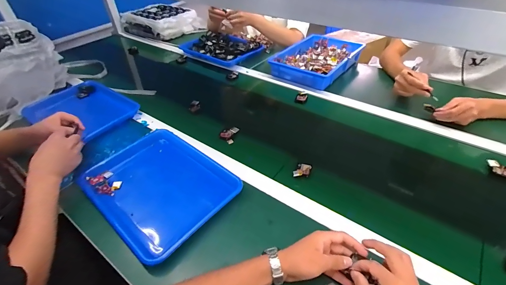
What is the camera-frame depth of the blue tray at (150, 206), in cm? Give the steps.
Edge pixels: (136, 257), (236, 175)
Physical size across the view ≈ 30.6 cm
Size in the image = √((236 − 136)² + (257 − 175)²) = 129 px
Focal length ≈ 260 px
Depth = focal length × physical size ÷ size in the image = 260 × 30.6 ÷ 129 = 61.7 cm
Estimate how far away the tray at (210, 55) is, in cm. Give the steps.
Edge pixels: (179, 46), (264, 49)
Physical size across the view ≈ 38.9 cm
Size in the image = √((264 − 179)² + (49 − 46)²) = 85 px
Depth = focal length × physical size ÷ size in the image = 260 × 38.9 ÷ 85 = 119.0 cm
